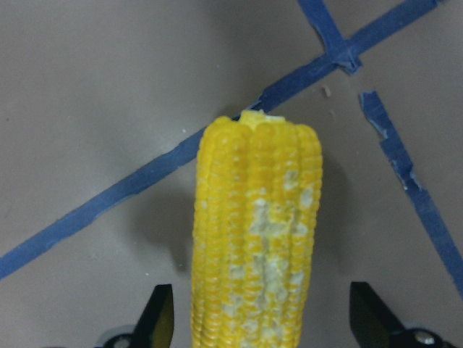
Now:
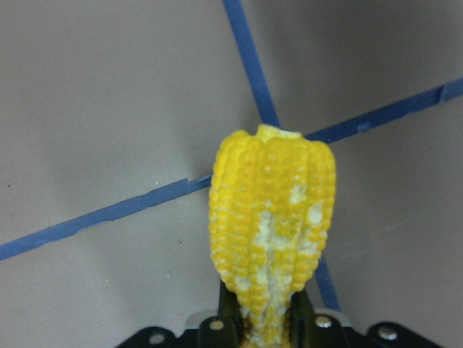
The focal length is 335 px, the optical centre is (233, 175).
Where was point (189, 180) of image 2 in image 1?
hidden
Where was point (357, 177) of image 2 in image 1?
[448, 66]
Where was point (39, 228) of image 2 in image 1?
[44, 225]
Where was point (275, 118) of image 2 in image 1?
[326, 6]
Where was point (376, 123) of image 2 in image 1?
out of view
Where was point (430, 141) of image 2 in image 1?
out of view
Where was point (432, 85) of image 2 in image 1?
out of view
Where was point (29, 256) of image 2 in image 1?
[39, 264]
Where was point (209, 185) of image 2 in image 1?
hidden
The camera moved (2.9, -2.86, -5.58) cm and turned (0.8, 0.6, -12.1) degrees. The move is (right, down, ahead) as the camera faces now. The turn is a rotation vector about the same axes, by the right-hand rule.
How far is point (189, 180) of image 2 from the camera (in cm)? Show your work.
In image 1: hidden, so can't triangulate
Estimated depth ≈ 21.7 cm
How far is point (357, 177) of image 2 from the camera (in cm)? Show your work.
In image 1: (448, 66)
Lens distortion: small
Corrected for the turn = (448, 66) rotated by (-0.8, -0.6, 12.1) degrees = (460, 118)
Disparity in x = 460 - 357 = 103 px
Pixels from centre = 460 - 233 = 227 px
Depth = (focal length · move right - pixels from centre · move ahead) / disparity = (335 · 2.9 - 227 · (-5.58)) / 103 = (971.5 - (-1266.66)) / 103 = 2238.16 / 103 = 21.7 cm
